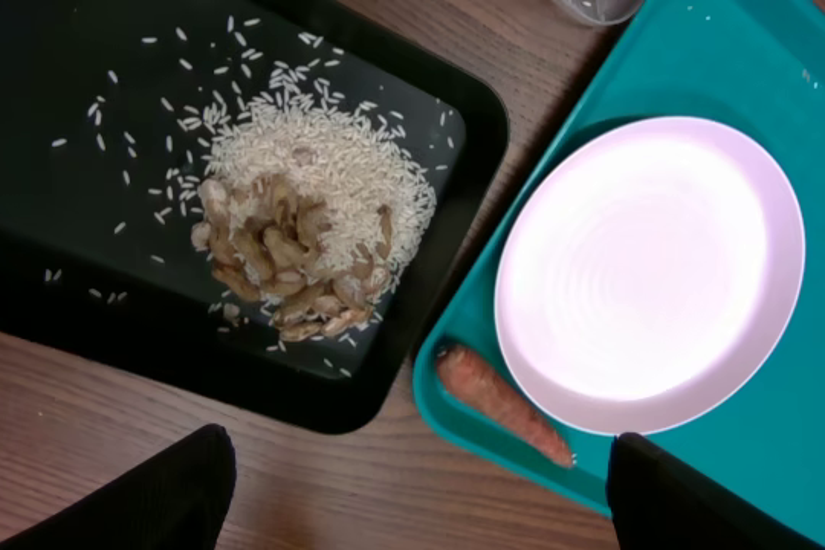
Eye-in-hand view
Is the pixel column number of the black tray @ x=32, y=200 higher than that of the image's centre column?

No.

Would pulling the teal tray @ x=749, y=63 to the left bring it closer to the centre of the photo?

Yes.

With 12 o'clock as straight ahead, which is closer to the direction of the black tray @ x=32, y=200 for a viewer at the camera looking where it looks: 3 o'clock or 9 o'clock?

9 o'clock.

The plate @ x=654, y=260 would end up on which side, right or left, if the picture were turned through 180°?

Left.

